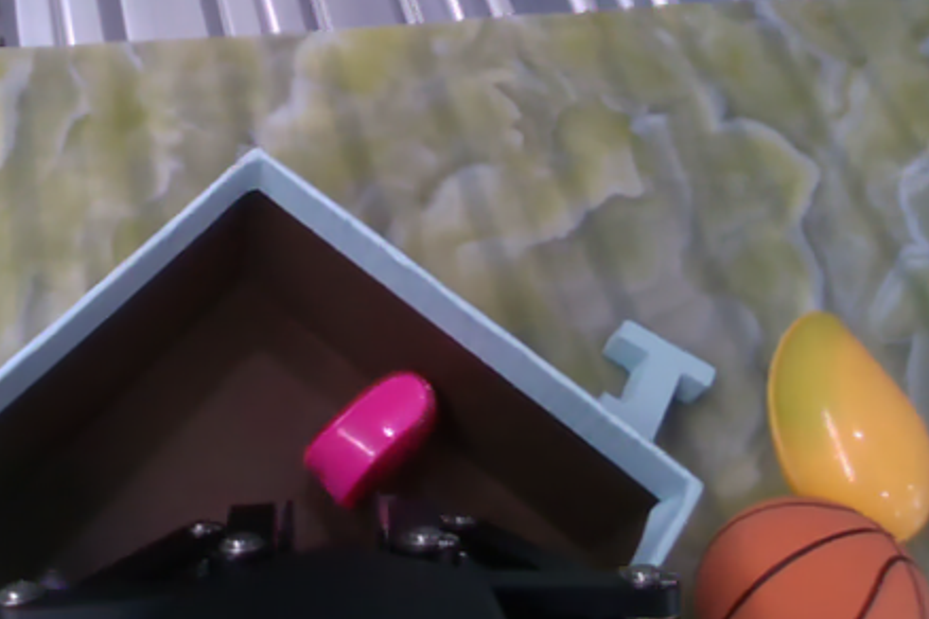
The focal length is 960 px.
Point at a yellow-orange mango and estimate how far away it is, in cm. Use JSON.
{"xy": [847, 422], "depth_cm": 29.8}
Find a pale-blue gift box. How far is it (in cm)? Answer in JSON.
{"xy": [22, 363], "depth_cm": 22.8}
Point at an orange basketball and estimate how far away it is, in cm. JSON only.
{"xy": [811, 573], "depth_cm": 24.3}
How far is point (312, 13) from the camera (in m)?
0.394
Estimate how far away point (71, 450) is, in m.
0.284
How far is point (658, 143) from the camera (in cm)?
38.5
